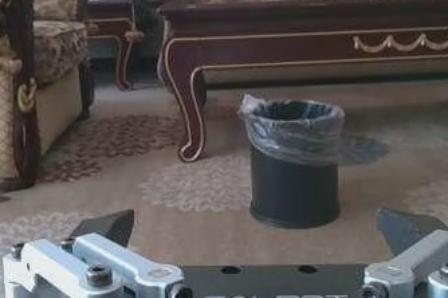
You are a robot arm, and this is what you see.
To fit around the trash bin, the fingers should spread 20.3 cm.
The trash bin has a depth from the camera of 119.4 cm.
The estimated length of the trash bin is 33.1 cm.
